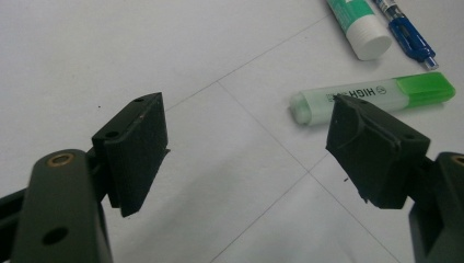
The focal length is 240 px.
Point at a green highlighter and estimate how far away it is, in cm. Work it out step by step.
Pixel: (378, 95)
Edges: (290, 110), (453, 87)
Span in the image = √((453 - 290)² + (110 - 87)²) = 165 px
Real span ≈ 12.1 cm
Depth = focal length · real span / span in the image = 240 · 12.1 / 165 = 17.6 cm
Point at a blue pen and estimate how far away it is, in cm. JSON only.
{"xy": [407, 33], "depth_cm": 20.8}
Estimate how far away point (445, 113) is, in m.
0.176
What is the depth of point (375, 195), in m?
0.078
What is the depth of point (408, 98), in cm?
16.6
